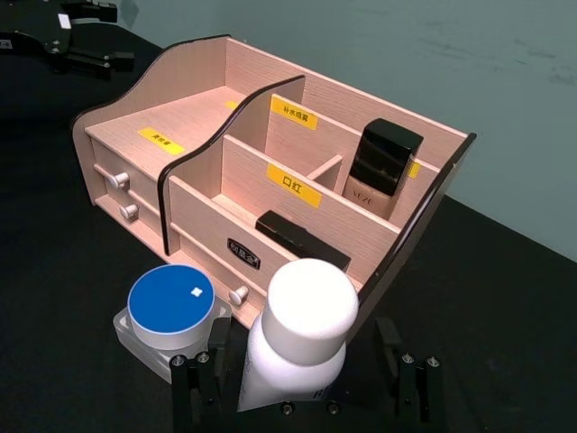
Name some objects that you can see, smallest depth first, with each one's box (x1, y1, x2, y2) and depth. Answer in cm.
- clear plastic tray: [113, 297, 232, 383], 22.0 cm
- blue-lidded jar: [128, 264, 215, 350], 22.2 cm
- wooden desktop organizer: [73, 36, 474, 335], 28.6 cm

